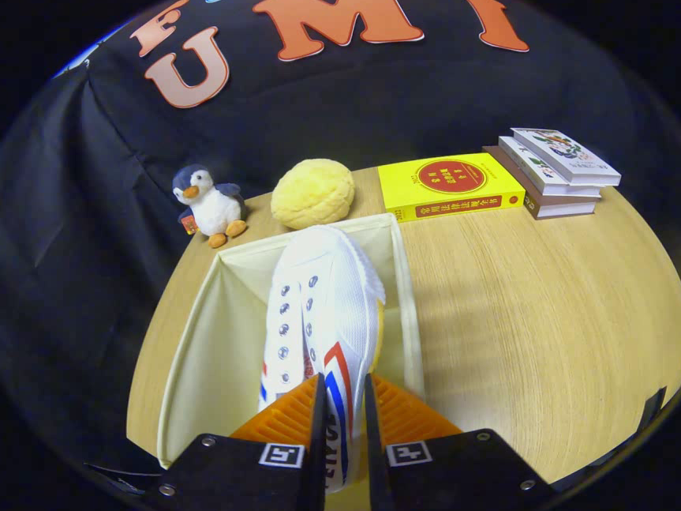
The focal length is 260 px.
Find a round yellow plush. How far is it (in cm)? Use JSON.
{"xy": [312, 193], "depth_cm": 42.7}
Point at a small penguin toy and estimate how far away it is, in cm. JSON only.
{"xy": [210, 203], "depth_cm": 51.1}
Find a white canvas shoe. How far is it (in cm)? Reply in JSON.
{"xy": [323, 309], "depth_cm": 16.1}
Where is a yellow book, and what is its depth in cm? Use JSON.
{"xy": [449, 185], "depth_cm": 42.2}
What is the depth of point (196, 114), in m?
0.530
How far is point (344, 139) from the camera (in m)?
0.611
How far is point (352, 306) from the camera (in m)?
0.153
